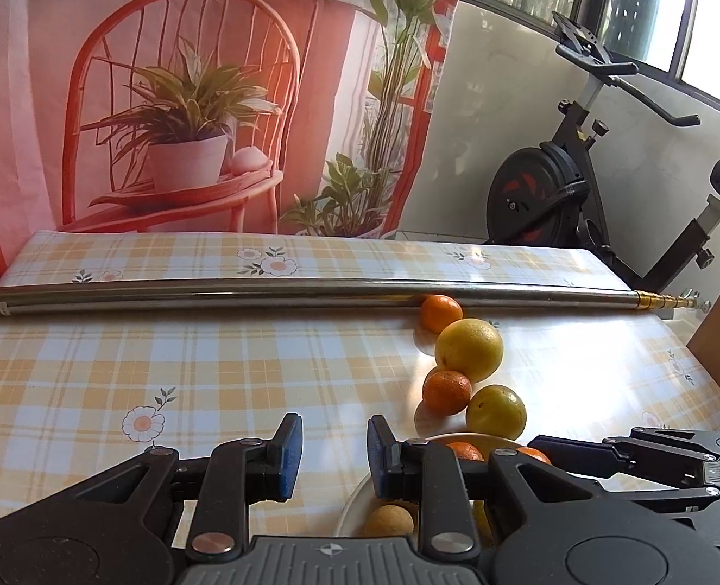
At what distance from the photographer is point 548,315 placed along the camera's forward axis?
0.465m

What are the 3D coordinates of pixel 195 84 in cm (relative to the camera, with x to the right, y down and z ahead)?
(-23.6, -31.6, 51.3)

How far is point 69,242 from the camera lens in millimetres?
403

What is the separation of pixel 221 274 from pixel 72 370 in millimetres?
184

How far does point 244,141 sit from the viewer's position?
646mm

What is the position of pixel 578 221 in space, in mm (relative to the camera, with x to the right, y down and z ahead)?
(705, -240, 1164)

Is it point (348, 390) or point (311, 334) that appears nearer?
point (348, 390)

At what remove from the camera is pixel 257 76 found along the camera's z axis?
58.9 cm

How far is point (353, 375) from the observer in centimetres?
32.6

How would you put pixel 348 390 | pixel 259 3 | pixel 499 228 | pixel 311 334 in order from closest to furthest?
pixel 348 390
pixel 311 334
pixel 259 3
pixel 499 228

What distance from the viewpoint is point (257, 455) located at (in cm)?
9.9

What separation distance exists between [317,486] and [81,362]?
0.212 metres

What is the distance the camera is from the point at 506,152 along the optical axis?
1559 mm

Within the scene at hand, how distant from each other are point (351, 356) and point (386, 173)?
77.5 cm

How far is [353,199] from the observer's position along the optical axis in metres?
0.978

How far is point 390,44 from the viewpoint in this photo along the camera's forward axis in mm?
775

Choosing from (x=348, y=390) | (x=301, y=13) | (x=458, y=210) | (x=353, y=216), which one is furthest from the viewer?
(x=458, y=210)

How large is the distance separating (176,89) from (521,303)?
21.46 inches

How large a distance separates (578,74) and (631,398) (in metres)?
1.580

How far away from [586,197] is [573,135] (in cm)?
21.0

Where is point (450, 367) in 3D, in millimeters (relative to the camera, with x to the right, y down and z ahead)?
(74, 60, 322)

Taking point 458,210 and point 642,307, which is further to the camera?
point 458,210
